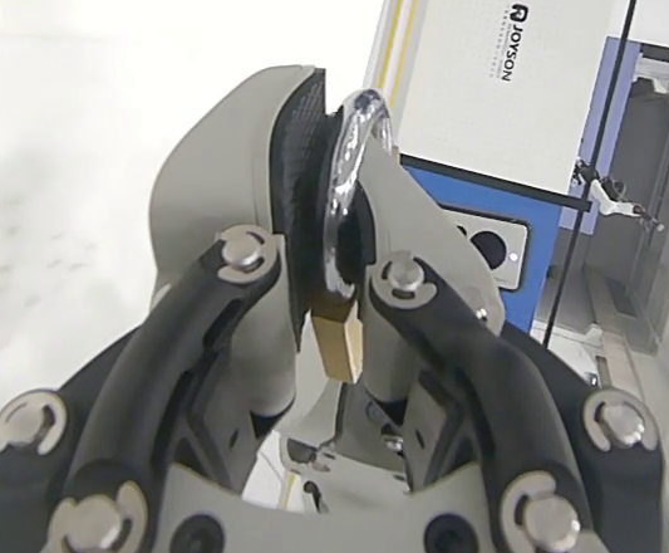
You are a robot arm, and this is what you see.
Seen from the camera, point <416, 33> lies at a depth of 2936 millimeters.
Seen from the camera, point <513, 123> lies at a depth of 2900 millimeters.
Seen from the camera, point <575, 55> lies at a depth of 2729 millimeters.
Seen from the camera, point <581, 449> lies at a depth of 80 millimeters.
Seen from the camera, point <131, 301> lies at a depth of 375 millimeters.
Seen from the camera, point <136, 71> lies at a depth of 292 millimeters.
